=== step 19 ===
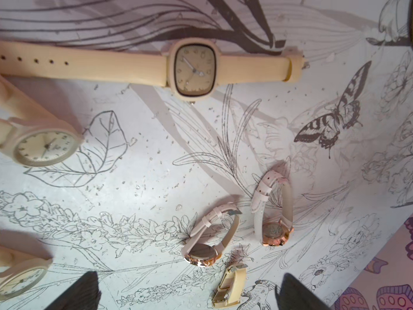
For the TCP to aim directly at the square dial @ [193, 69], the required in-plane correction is 2 mm right and 86 mm up.
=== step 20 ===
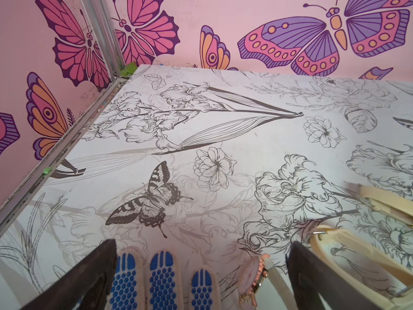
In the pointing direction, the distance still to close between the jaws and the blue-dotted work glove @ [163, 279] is 21 mm.
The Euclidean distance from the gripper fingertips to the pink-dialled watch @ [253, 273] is 69 mm.
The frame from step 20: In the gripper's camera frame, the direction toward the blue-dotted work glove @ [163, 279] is down.
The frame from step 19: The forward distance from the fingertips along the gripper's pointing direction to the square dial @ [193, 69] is 77 mm.
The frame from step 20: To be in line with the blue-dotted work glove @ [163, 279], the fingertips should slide 33 mm left.
